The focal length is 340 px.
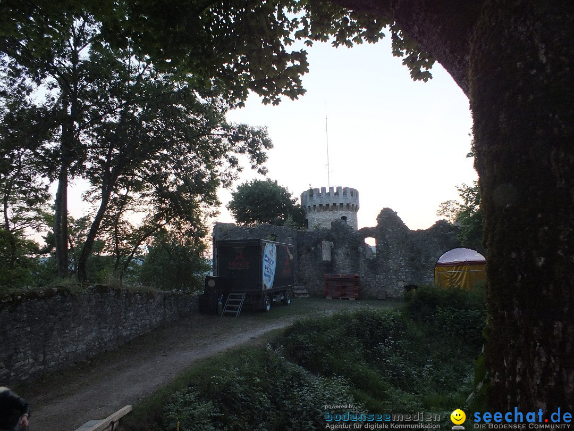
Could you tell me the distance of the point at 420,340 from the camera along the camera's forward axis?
1136cm

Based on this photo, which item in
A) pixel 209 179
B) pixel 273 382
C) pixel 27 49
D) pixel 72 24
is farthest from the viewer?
pixel 209 179

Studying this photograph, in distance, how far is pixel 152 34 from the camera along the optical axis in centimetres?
511

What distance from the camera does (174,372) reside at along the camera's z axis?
7.08 metres

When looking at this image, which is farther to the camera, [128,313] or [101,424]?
[128,313]

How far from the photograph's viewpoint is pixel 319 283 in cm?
2209

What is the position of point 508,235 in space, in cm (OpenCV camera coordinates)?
(129, 12, 200)

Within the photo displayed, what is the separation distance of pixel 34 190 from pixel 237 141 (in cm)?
690

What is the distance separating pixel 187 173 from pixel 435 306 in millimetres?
10615

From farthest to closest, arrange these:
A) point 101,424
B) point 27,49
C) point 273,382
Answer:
point 27,49 → point 273,382 → point 101,424

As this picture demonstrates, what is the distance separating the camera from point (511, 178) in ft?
6.54

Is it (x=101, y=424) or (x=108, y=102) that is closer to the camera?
(x=101, y=424)

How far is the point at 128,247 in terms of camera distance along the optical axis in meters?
16.0

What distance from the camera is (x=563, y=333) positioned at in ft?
5.64

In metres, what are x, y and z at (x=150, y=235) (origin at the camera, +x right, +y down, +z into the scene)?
(-6.23, 0.93, 15.71)

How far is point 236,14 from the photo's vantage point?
16.6 ft

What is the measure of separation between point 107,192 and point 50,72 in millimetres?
3960

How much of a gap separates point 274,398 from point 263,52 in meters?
6.16

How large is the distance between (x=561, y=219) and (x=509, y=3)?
1.36 meters

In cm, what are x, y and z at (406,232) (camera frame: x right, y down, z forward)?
(713, 103, 2055)

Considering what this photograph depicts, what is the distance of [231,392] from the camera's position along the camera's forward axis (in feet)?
19.6

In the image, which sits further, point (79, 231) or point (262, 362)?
point (79, 231)

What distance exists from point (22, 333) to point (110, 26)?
5636 millimetres
